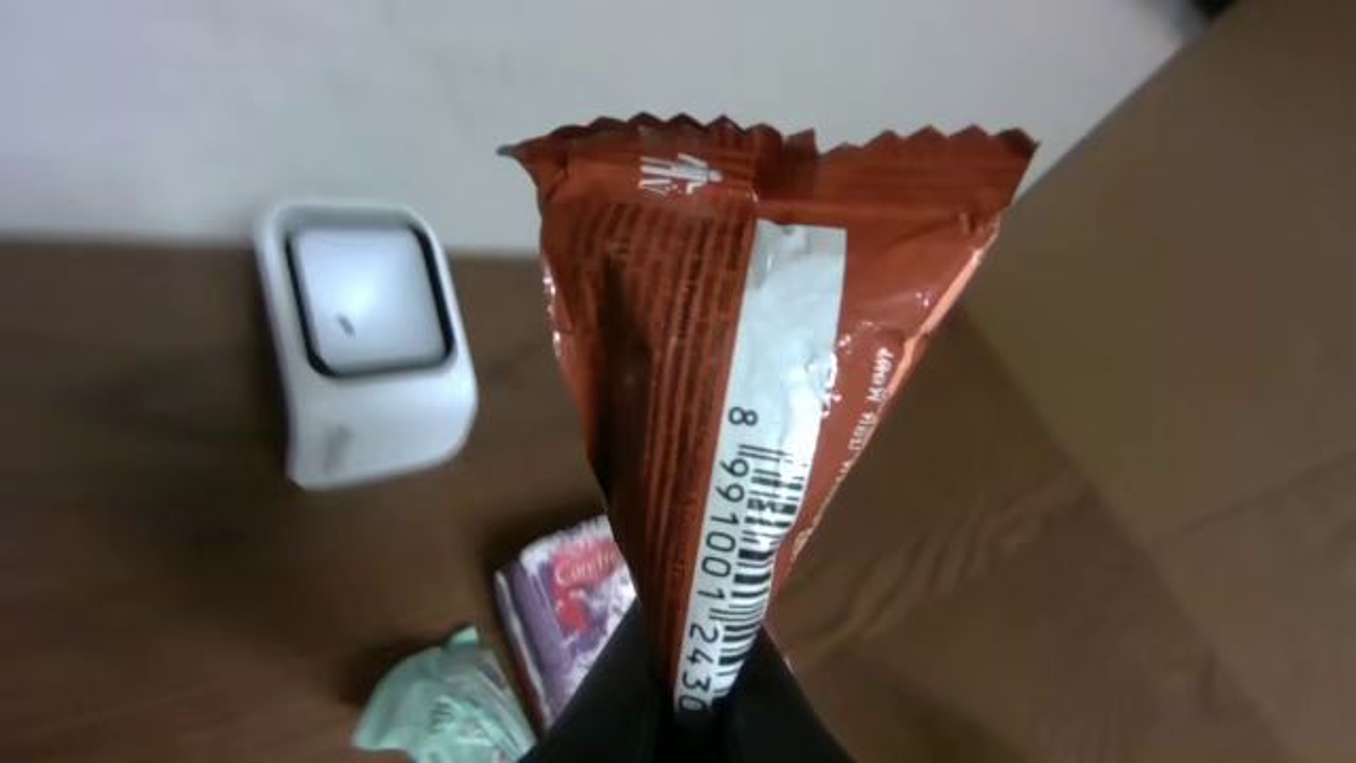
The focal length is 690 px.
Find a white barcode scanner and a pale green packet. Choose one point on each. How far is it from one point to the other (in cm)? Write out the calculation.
White barcode scanner: at (361, 297), depth: about 33.4 cm
Pale green packet: at (445, 713), depth: about 27.6 cm
Difference in the image plane: about 18.5 cm
Depth difference = 33.4 - 27.6 = 5.8 cm
Total distance = sqrt(difference in the image plane^2 + depth difference^2) = sqrt(18.5^2 + 5.8^2) = 19.4 cm
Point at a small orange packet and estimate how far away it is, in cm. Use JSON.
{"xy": [759, 261], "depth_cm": 6.7}
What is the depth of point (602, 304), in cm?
7.1
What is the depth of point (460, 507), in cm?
37.8
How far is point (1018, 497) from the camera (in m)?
0.707
